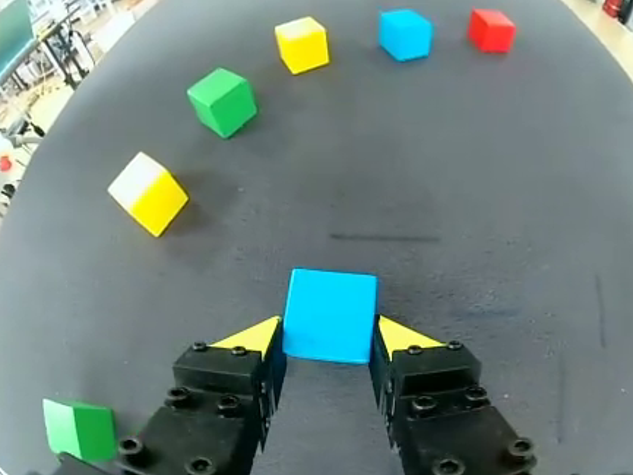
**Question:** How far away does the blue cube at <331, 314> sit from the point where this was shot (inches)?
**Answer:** 4.0 inches.

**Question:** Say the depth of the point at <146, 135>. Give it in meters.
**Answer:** 0.202 meters.

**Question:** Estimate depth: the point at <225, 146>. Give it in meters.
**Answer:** 0.184 meters.

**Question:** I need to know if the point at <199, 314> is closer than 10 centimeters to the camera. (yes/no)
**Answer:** No.

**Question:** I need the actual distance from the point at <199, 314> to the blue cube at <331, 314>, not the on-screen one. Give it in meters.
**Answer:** 0.075 meters.

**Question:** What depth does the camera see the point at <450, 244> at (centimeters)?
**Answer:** 14.1 centimeters.

